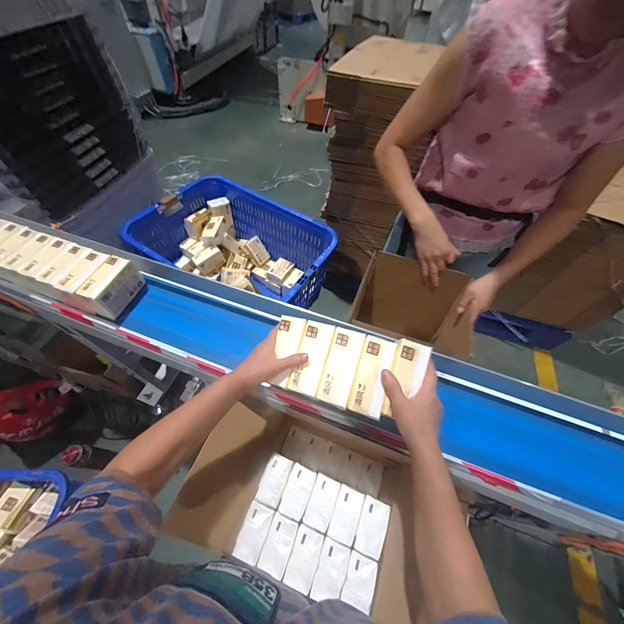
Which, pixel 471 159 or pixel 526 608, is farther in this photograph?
pixel 526 608

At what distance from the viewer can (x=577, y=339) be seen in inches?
61.66

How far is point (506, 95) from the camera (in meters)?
0.46

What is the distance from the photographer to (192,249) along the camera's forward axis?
3.897 feet

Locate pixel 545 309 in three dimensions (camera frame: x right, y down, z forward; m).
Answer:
(1.332, -0.013, 1.539)

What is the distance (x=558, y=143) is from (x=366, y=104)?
709mm

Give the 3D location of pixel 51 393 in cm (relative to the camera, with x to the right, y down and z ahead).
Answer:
(-108.1, 33.9, 111.8)

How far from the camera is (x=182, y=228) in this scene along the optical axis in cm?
118.7

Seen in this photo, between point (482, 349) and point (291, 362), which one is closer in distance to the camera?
point (291, 362)

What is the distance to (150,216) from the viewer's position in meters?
1.05

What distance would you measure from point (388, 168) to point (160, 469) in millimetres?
739

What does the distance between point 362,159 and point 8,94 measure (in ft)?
3.85

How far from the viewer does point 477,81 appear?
496 mm

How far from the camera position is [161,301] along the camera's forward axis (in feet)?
2.30

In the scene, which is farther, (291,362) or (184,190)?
(184,190)

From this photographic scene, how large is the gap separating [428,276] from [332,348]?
1.282ft

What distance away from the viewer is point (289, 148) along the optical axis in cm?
240.1

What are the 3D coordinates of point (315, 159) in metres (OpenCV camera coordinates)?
(0.028, -1.403, 2.474)

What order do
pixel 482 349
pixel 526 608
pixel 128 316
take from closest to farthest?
pixel 128 316
pixel 526 608
pixel 482 349

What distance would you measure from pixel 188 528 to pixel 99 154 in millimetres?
1372

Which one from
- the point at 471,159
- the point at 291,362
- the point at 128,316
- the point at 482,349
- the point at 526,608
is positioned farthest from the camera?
the point at 482,349

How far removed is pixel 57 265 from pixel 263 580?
0.72m

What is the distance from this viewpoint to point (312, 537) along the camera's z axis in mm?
497
